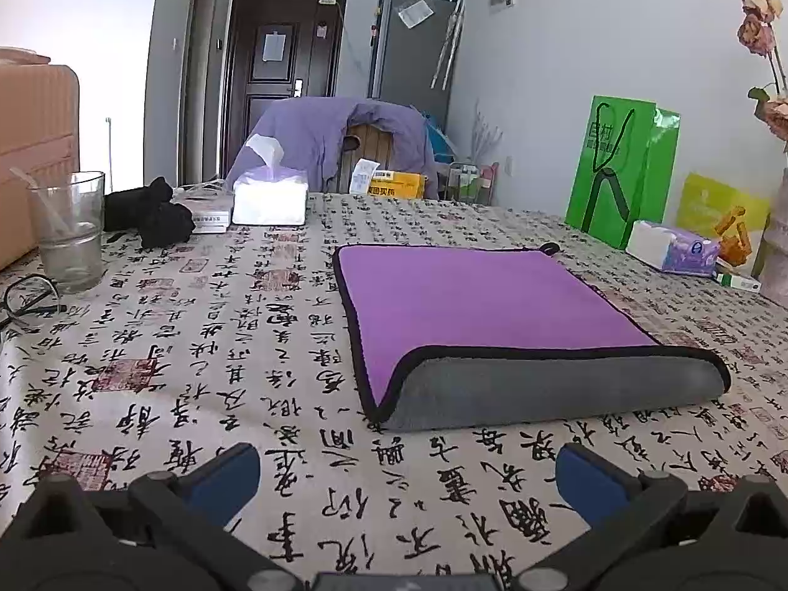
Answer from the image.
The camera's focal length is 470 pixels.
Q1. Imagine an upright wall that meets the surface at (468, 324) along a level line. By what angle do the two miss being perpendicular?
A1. 1 degree

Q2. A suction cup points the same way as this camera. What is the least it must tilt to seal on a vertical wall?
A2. 23 degrees

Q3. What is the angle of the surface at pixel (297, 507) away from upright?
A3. 90 degrees

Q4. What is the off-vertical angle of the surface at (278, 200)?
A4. 2 degrees

